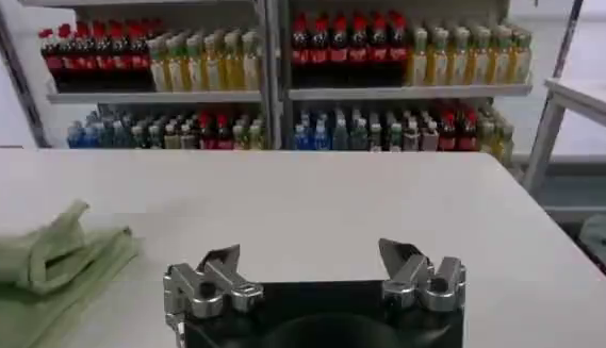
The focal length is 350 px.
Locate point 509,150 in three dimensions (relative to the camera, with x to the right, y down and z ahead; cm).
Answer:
(81.8, -9.2, 138.7)

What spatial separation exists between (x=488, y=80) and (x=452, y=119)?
185mm

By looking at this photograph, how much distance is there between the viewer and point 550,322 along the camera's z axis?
32.0 cm

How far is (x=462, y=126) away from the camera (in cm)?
137.0

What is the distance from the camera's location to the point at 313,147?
1438mm

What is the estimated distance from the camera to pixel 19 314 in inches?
13.35

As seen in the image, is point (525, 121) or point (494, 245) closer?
point (494, 245)

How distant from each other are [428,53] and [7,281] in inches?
51.38

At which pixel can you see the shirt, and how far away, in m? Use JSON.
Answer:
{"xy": [33, 267], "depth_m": 0.353}

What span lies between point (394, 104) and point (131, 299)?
1.396 metres

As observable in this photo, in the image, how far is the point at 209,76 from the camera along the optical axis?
1362 millimetres

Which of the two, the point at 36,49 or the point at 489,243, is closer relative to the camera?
the point at 489,243

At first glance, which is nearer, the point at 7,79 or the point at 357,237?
the point at 357,237

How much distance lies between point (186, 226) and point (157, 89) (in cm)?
108.7

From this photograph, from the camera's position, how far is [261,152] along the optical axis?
67.9cm

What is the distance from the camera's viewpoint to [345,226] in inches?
18.24

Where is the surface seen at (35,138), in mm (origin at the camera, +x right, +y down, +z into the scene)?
(-1617, -212, 2114)

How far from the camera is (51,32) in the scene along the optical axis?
4.543 feet
